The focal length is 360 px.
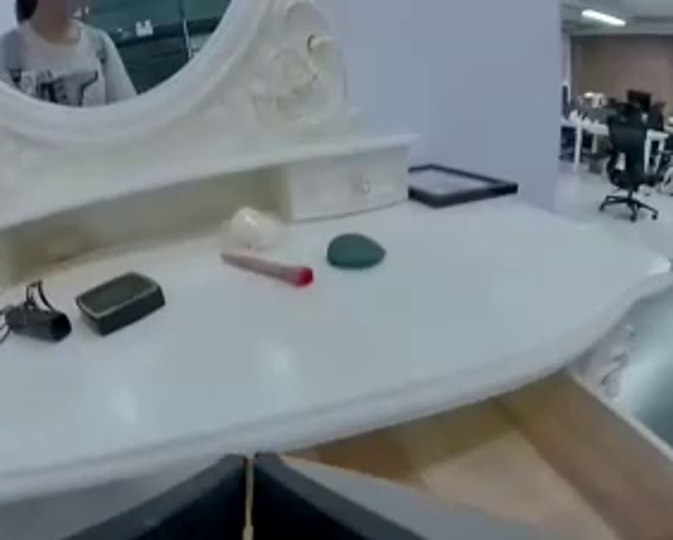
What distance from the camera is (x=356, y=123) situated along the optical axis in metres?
0.546

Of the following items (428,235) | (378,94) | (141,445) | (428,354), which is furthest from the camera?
(378,94)

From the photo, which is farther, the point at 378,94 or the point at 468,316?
the point at 378,94

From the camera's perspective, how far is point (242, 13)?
419 millimetres

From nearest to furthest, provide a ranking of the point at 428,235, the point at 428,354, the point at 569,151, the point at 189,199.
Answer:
the point at 428,354, the point at 428,235, the point at 189,199, the point at 569,151

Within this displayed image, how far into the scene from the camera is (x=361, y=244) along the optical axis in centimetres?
34.5

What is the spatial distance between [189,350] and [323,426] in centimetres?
10.9

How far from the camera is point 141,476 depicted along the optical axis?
151 millimetres

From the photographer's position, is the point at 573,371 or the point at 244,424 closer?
the point at 244,424

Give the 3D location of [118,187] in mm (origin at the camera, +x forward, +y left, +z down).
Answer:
(357, 245, -97)

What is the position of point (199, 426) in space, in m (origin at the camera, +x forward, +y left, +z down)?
(0.171, 0.070, 0.084)

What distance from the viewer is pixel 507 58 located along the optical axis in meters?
0.638

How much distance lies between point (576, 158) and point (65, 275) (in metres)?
6.202

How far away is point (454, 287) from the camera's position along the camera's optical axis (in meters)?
0.290

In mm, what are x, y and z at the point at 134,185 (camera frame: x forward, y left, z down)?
(361, 225, -99)

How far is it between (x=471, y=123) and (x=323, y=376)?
61.7cm

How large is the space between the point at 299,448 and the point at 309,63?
491 millimetres

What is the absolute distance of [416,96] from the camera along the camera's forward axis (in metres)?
0.580

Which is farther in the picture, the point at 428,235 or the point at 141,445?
the point at 428,235

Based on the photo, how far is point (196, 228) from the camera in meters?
0.473

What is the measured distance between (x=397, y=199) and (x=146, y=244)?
1.132ft

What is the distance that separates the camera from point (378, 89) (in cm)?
54.3

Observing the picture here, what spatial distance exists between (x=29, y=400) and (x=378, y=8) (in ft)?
2.095
